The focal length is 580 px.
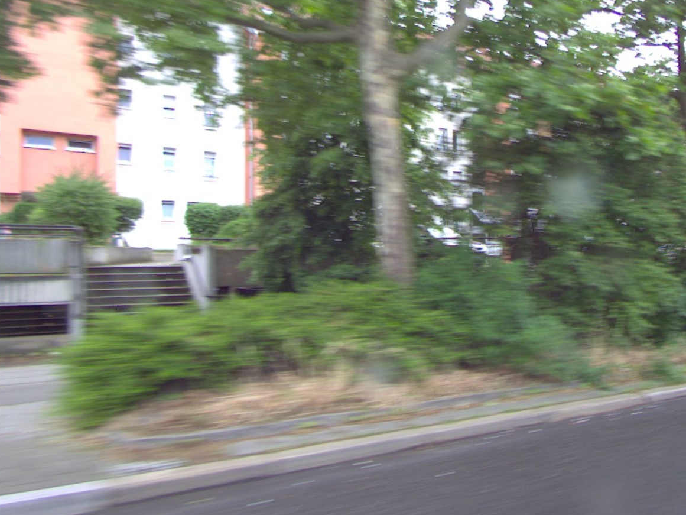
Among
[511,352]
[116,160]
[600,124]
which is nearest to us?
[511,352]

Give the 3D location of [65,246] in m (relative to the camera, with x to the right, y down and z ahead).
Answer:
(-5.38, -0.22, 11.83)

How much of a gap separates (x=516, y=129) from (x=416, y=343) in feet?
8.23

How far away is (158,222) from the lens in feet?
101

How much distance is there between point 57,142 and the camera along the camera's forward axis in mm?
28397

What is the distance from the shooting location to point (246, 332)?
17.4 ft

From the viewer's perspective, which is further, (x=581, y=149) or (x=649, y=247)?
(x=649, y=247)

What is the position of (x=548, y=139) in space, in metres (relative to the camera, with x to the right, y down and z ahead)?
(2.36, -1.30, 6.50)

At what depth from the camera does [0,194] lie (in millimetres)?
27641

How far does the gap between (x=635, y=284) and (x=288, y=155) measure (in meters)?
8.77

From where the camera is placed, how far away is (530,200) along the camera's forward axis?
6.78m

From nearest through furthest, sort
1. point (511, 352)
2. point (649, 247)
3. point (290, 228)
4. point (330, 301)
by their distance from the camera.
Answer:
1. point (511, 352)
2. point (330, 301)
3. point (649, 247)
4. point (290, 228)

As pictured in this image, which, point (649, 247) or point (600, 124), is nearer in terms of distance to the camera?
point (600, 124)

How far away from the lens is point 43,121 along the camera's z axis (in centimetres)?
2776

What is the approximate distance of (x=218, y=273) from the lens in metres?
17.4

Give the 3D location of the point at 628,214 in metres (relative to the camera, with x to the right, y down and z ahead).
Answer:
(3.59, -0.52, 7.06)

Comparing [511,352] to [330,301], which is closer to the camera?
[511,352]

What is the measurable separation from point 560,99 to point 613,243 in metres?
2.29

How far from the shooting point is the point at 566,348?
6.39 metres

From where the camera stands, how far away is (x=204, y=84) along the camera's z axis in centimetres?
591

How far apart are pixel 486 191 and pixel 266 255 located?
8.15 meters

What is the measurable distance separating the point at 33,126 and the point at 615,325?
28123mm

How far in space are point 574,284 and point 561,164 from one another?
165cm
